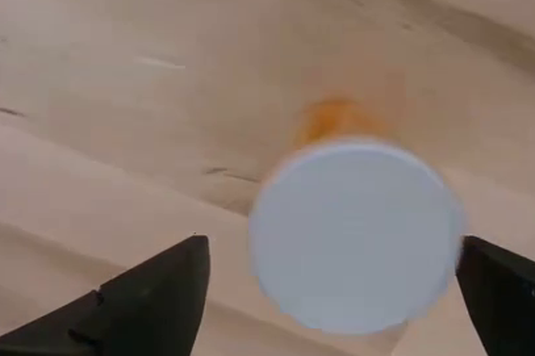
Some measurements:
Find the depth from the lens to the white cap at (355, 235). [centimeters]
Estimated at 8.6 cm.
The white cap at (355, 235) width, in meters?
The white cap at (355, 235): about 0.044 m.
